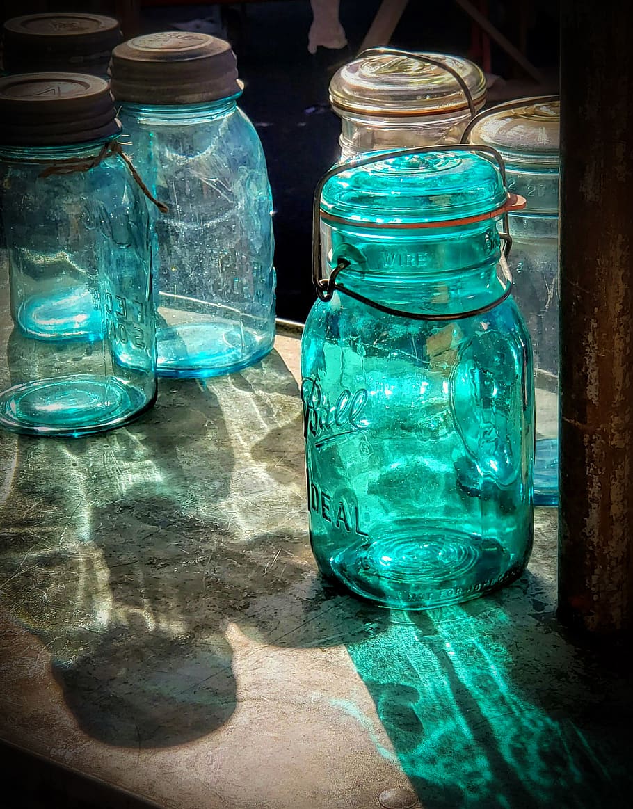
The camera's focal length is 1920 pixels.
Depth estimate for the glass lid with wire bail @ (413, 221), please. (in cm) No need to be exact. Say it as you would aloud.

Seventy-five centimetres

Check whether the spot at (225, 134) lies at a greater depth than the blue glass mason jar @ (418, 382). True or false?

True

How long would a straight line from the blue glass mason jar @ (418, 382) to the glass lid with wire bail @ (413, 221) be, in cm? No need to be exact. Say it as you would aloud.

Eight centimetres

What's the z-distance of the wire bail closure @ (342, 263) from the camera, in cm? No need to be exact. Say it as you would aloud.

Seventy-eight centimetres

